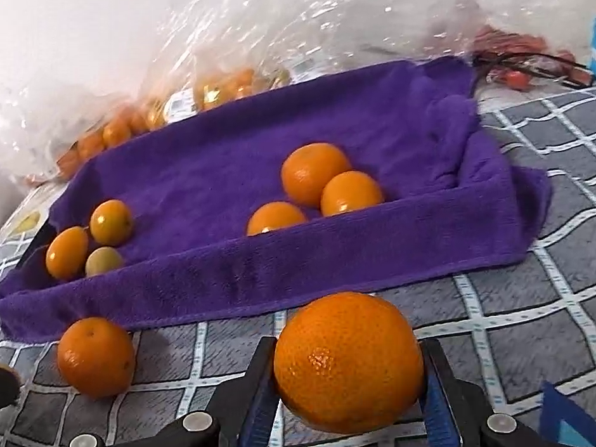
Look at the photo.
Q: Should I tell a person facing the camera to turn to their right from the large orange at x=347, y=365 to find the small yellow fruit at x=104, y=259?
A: yes
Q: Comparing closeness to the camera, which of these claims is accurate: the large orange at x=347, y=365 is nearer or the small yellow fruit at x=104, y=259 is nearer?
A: the large orange is nearer
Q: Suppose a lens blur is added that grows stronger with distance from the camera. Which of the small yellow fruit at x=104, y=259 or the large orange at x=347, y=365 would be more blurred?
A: the small yellow fruit
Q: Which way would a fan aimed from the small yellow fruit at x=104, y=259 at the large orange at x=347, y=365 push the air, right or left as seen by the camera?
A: right
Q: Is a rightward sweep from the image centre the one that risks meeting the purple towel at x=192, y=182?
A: no
